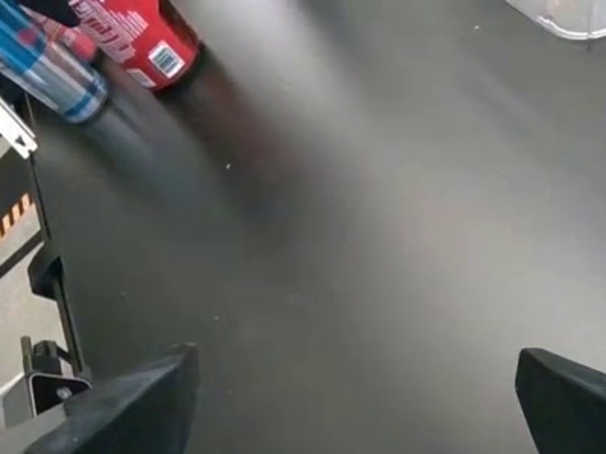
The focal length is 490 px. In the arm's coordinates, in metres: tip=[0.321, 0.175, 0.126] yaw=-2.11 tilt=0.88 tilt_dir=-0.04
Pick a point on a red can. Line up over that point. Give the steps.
Red can: at (140, 31)
Going straight down, the gripper lands at: (485, 416)
Error right in the picture ≈ -0.200 m
Error up in the picture ≈ 0.284 m
Picture right, in the arm's axes = (cos(yaw), sin(yaw)) = (cos(-2.11), sin(-2.11)) = (-0.513, -0.858)
Picture up, in the arm's axes = (-sin(yaw), cos(yaw)) = (0.858, -0.513)
Move = error right × picture right + error up × picture up = -0.200 × (-0.513, -0.858) + 0.284 × (0.858, -0.513) = (0.346, 0.026) m
New position = tip + move = (0.321, 0.175) + (0.346, 0.026) = (0.667, 0.201) m
Distance to move = √(0.346² + 0.026²) = 0.347 m
Lined up already (within 0.02 m)? 0.347 ≥ 0.02, so no
